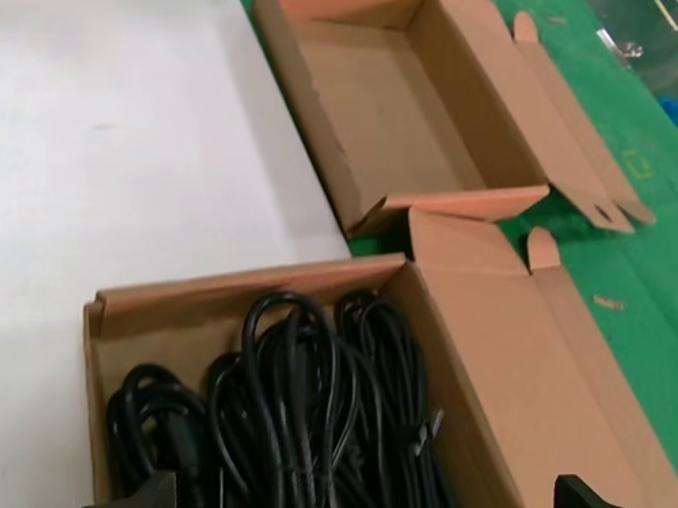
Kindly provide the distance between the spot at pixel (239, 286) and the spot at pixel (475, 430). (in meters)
0.154 m.
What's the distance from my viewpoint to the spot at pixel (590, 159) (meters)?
0.593 m.
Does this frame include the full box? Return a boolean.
True
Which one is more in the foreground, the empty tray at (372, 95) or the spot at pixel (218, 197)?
The spot at pixel (218, 197).
